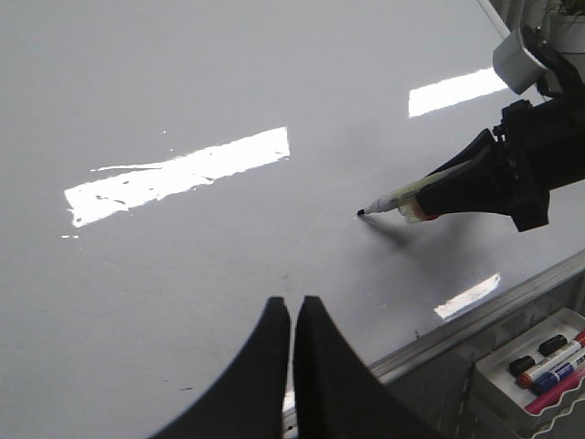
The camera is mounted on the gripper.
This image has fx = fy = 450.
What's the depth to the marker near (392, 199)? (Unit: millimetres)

About 404 millimetres from the camera.

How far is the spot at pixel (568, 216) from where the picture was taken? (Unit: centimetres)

It's roughly 50.9 centimetres from the lens.

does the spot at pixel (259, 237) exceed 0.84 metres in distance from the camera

Nope

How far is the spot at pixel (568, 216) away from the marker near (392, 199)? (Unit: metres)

Somewhere around 0.243 metres.

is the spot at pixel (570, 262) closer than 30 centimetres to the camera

Nope

